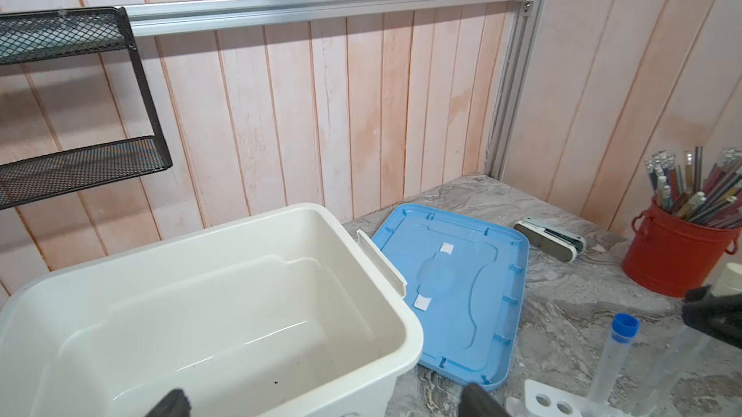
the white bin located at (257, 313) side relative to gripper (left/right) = Left
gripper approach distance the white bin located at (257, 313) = 0.29 metres
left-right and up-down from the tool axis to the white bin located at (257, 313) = Left by 0.08 metres; down by 0.23 metres
